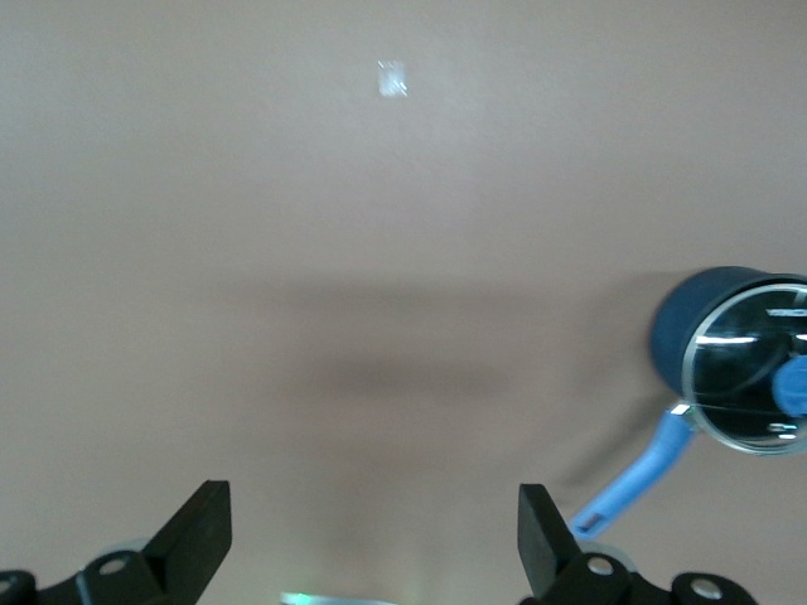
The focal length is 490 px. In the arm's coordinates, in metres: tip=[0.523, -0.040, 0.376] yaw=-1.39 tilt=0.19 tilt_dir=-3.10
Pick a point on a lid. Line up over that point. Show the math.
Lid: pixel (747, 343)
Going straight down, the gripper lands at: (406, 268)
Offset right in the picture ≈ 0.323 m
Offset up in the picture ≈ -0.060 m
Picture right, in the arm's axes = (cos(yaw), sin(yaw)) = (cos(-1.39), sin(-1.39)) = (0.180, -0.984)
Picture up, in the arm's axes = (-sin(yaw), cos(yaw)) = (0.984, 0.180)
Move = offset right × picture right + offset up × picture up = 0.323 × (0.180, -0.984) + (-0.060) × (0.984, 0.180) = (-0.001, -0.329) m
Goal = tip + move = (0.523, -0.040) + (-0.001, -0.329) = (0.522, -0.369) m
Length of the move = √((-0.001)² + (-0.329)²) = 0.329 m
Lined up to begin with (within 0.02 m)? 0.329 ≥ 0.02, so no
